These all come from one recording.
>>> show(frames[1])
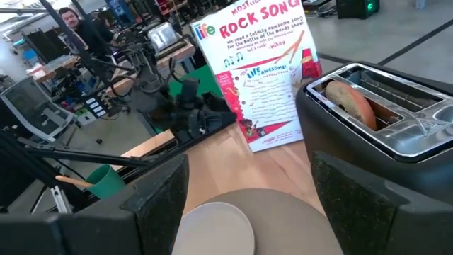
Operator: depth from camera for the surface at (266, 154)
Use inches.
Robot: 21.4 inches
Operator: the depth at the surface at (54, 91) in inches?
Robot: 64.5 inches
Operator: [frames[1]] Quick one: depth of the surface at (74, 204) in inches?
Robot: 26.0 inches
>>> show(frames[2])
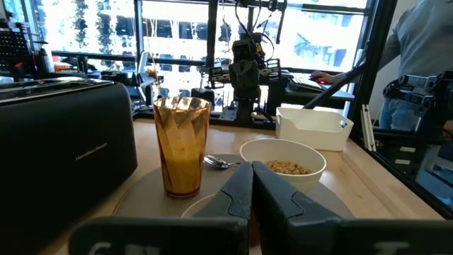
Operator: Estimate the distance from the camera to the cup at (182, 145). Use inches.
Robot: 13.7 inches
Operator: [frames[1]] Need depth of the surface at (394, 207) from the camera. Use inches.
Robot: 2.3 inches
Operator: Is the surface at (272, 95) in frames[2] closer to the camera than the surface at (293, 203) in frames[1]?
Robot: No
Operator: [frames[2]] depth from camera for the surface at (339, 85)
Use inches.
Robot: 27.8 inches
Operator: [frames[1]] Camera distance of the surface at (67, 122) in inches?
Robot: 112.2 inches
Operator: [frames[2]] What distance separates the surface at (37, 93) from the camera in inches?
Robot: 10.9 inches
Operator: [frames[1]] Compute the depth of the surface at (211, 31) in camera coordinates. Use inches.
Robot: 17.6 inches
